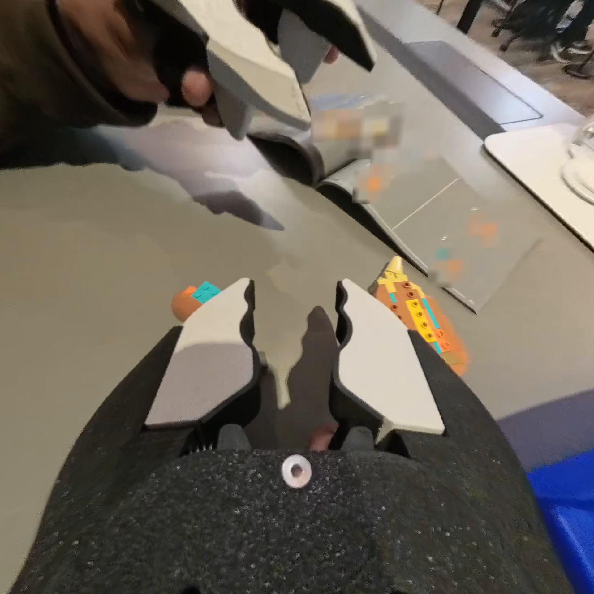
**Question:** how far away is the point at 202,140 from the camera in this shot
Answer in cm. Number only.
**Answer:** 28.1

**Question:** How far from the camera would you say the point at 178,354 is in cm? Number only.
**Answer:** 8.0

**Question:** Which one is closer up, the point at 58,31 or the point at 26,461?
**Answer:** point at 26,461

